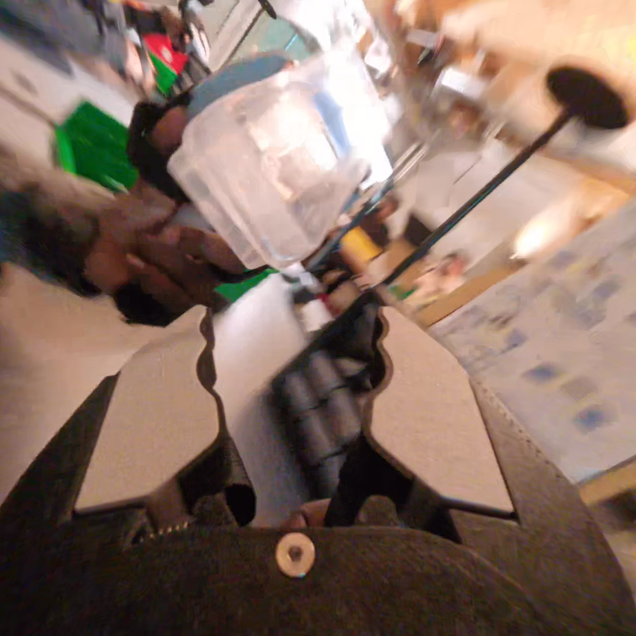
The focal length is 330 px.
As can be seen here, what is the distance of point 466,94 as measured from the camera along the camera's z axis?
400.7cm

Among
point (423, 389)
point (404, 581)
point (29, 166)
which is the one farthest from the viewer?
point (29, 166)

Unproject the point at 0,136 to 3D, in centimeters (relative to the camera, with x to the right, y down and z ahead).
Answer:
(-40.6, -22.8, 39.5)

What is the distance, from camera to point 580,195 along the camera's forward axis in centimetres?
447.4

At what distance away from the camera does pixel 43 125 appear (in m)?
0.485

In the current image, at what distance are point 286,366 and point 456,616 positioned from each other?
0.392m

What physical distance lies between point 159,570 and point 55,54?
1077 millimetres

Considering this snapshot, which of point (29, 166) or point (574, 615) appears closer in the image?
point (574, 615)

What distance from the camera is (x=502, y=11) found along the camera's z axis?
11.933 feet

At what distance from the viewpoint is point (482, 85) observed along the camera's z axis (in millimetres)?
3824

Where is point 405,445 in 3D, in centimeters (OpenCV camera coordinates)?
(1.9, 2.8, 7.2)

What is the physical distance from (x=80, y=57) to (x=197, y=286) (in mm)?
1047

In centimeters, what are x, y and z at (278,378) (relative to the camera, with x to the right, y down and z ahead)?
(-5.6, 8.5, 43.4)

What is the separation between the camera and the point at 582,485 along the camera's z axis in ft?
1.359

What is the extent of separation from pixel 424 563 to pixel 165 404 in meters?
0.063

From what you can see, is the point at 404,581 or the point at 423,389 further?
the point at 423,389

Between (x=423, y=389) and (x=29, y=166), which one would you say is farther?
(x=29, y=166)

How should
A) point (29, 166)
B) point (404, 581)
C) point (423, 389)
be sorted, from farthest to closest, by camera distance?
point (29, 166), point (423, 389), point (404, 581)

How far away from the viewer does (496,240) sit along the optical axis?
16.017ft

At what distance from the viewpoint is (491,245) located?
16.093 ft

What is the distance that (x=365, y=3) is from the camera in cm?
419.5

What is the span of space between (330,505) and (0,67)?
79.3 centimetres

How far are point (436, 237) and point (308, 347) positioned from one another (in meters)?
1.462
